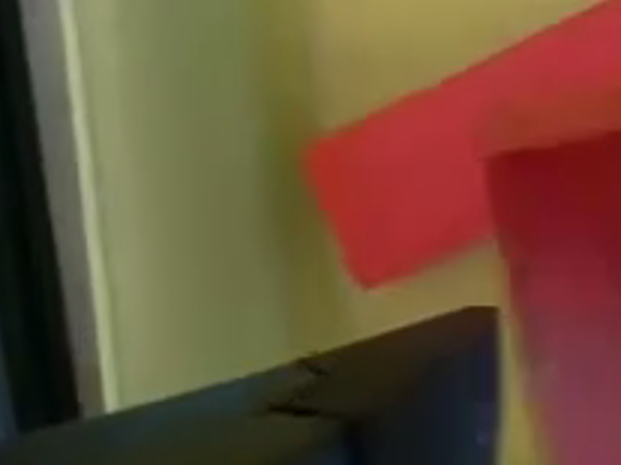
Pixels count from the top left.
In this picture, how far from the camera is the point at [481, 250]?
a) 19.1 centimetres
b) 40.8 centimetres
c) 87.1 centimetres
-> a
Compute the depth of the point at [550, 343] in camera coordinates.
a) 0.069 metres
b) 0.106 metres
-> b
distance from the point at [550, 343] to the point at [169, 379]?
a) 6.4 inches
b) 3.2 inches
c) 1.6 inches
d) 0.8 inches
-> b
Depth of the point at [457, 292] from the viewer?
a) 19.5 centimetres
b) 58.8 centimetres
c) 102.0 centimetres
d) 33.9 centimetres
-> a
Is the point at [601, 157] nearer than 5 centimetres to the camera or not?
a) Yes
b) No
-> b
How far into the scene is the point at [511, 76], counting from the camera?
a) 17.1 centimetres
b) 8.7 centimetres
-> a
